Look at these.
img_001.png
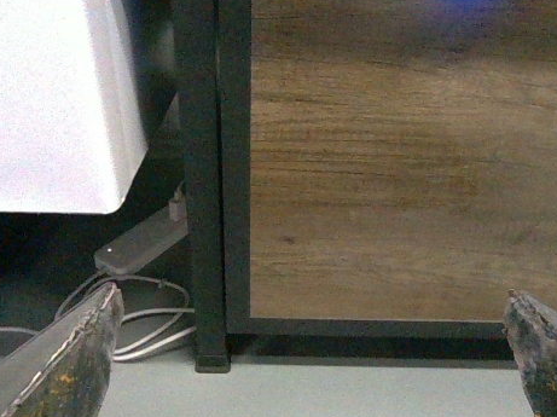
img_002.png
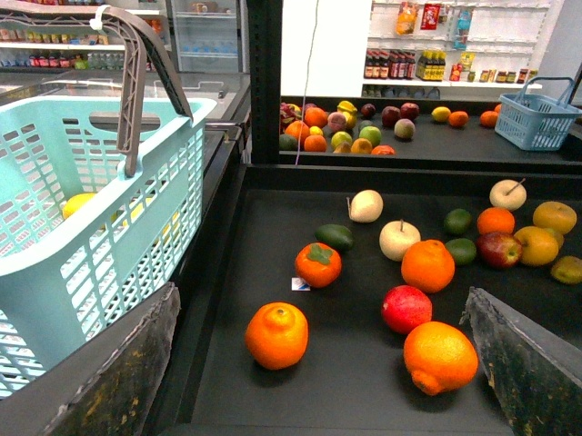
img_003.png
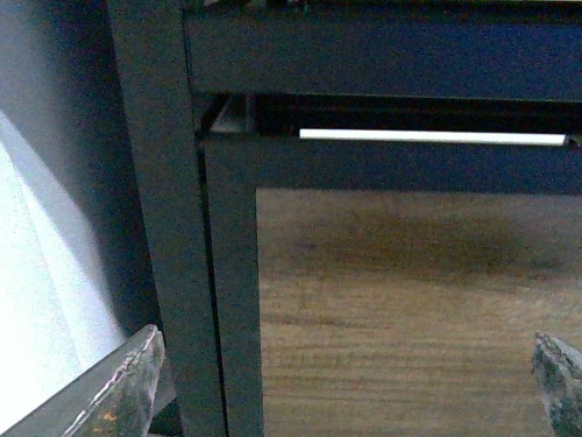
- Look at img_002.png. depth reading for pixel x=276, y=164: 1027 millimeters
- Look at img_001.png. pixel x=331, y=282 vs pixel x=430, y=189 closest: Pixel x=430, y=189
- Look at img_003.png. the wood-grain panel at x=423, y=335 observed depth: 309 millimeters
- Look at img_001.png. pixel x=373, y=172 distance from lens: 509 millimeters
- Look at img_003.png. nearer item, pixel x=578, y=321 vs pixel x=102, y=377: Pixel x=102, y=377
